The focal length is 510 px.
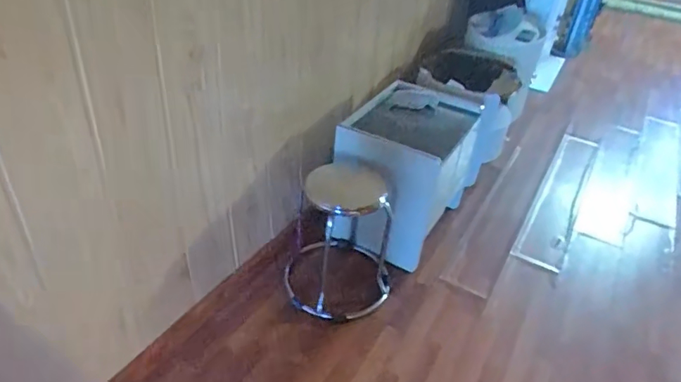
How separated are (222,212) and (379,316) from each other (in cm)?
63.5

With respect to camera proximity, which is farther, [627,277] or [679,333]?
[627,277]

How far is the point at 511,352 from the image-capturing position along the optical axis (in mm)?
1643

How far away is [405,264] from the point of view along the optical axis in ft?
6.203

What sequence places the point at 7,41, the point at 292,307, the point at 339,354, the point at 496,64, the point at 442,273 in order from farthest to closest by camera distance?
the point at 496,64, the point at 442,273, the point at 292,307, the point at 339,354, the point at 7,41

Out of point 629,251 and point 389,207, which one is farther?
point 629,251

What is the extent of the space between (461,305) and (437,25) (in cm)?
151.4

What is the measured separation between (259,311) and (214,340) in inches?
6.84

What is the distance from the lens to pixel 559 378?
5.093 ft

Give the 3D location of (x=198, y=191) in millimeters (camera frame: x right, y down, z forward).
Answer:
(-467, 1, 1666)

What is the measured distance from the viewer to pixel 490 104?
2.076m

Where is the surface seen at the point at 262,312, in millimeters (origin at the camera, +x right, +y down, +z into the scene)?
(-264, 410, 1699)

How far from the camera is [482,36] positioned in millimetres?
2745

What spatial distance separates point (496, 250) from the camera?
199.1 cm

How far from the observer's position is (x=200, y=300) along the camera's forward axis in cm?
167.8

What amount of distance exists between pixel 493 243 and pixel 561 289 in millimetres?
301

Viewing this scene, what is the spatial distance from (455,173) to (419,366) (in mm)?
688

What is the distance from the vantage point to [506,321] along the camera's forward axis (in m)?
1.711

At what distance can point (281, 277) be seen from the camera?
1.782 m

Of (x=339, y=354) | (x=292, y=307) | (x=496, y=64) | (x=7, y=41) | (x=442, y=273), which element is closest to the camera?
(x=7, y=41)

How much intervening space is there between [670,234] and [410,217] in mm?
1181

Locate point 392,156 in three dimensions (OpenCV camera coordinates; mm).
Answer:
(171, -115, 1670)

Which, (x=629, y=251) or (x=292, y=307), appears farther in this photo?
(x=629, y=251)
